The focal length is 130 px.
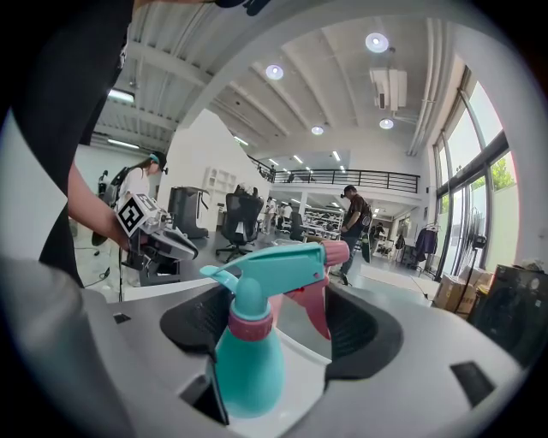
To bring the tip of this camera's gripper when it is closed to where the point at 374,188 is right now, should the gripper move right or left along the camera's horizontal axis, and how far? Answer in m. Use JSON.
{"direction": "right", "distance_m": 4.632}

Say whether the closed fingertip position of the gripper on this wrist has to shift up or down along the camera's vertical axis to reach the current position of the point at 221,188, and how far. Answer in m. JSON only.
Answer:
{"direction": "up", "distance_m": 1.173}

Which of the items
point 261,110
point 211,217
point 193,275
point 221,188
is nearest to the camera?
point 193,275

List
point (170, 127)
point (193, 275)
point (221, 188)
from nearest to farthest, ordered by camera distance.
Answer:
point (193, 275) → point (170, 127) → point (221, 188)

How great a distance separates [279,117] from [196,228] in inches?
306.43

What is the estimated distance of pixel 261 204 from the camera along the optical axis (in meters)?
1.95

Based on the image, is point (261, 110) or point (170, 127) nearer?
point (170, 127)

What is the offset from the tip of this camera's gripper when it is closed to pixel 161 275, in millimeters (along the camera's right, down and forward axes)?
(-1039, 456, 797)

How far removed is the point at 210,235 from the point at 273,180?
6626mm

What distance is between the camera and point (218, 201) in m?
4.33

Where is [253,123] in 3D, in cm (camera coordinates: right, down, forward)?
(-143.2, -629.0, 723.2)

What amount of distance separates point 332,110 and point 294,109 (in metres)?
2.01

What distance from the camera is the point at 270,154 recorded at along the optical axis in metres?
8.93

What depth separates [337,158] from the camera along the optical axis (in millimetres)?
6841

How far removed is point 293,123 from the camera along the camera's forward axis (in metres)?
6.95

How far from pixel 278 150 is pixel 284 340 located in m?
9.78

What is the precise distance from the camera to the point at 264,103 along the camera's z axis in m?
5.63

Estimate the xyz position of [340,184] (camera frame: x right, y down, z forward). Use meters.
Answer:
(3.293, -1.842, 6.122)

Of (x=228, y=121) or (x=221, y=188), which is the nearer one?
(x=221, y=188)

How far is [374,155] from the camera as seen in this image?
521.5cm

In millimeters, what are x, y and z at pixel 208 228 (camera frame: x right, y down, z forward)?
(-2058, 262, 3700)

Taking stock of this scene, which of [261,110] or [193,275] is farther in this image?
[261,110]

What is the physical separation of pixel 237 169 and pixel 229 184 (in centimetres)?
68.6

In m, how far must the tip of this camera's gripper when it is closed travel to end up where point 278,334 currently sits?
0.38

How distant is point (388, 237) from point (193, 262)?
357.30 inches

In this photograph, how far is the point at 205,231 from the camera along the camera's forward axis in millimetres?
2914

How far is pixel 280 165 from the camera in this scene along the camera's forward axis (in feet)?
29.81
